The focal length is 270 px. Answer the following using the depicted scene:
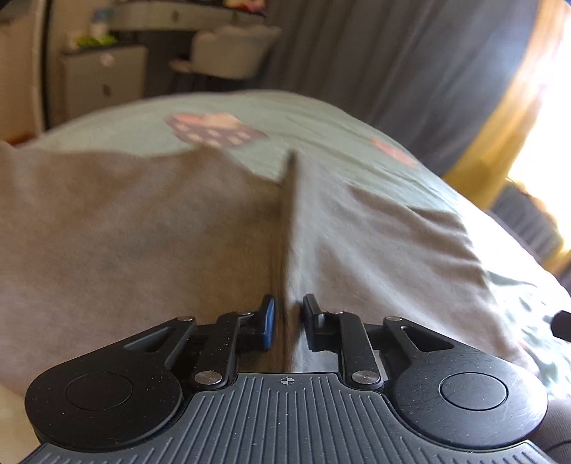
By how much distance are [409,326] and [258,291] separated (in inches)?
3.81

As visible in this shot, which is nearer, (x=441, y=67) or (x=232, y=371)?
(x=232, y=371)

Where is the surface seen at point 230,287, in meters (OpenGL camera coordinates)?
(-0.035, -0.029, -0.160)

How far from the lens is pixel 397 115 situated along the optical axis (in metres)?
1.11

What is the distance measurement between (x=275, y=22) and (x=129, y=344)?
1.77 meters

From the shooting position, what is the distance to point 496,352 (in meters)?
0.17

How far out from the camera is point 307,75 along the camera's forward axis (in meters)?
1.30

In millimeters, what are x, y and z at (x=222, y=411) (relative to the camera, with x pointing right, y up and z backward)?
(-14, -38, -50)

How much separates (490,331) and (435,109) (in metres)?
1.17

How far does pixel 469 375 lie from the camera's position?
0.176 ft

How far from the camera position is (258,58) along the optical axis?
3.894 feet

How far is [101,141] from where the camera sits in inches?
10.14

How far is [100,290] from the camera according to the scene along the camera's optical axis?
136 millimetres

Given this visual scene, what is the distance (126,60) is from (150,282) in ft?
4.12

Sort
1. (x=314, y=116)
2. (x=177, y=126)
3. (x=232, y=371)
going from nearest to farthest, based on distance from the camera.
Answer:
(x=232, y=371), (x=177, y=126), (x=314, y=116)

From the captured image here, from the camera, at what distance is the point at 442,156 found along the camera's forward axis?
107.6 cm

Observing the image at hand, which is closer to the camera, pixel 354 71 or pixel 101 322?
pixel 101 322

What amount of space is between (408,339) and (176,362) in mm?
74

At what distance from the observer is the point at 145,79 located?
3.439ft

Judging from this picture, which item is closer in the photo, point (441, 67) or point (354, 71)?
point (441, 67)

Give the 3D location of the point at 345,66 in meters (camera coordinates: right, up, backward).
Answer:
(0.303, 0.898, -1.151)

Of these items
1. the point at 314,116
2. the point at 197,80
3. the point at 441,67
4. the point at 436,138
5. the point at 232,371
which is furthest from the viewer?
the point at 197,80

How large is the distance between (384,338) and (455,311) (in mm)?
156
